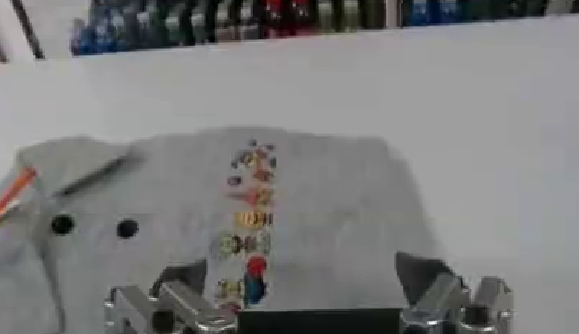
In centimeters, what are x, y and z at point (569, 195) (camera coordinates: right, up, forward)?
(18.7, -1.9, 31.6)

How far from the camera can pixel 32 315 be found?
0.285 m

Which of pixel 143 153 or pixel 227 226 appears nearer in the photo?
pixel 227 226

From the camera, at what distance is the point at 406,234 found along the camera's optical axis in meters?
0.303

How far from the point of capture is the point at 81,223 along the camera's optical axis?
0.349 meters

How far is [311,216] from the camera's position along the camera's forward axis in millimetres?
327

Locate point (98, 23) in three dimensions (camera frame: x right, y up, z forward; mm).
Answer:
(-563, 421, 1410)

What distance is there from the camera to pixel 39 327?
10.92 inches

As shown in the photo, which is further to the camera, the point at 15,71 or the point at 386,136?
the point at 15,71

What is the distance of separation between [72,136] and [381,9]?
37.96 inches

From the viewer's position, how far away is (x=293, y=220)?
0.325 metres

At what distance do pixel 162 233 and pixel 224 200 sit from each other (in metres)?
0.050

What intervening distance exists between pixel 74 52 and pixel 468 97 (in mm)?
1296

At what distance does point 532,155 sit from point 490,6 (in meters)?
1.066

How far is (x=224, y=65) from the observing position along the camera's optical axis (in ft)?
1.763

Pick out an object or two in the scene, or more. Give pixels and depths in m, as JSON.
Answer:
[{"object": "shirt", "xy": [185, 233], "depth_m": 0.328}]

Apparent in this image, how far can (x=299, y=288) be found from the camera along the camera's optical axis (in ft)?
0.913

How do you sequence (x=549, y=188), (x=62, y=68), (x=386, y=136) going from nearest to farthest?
(x=549, y=188), (x=386, y=136), (x=62, y=68)
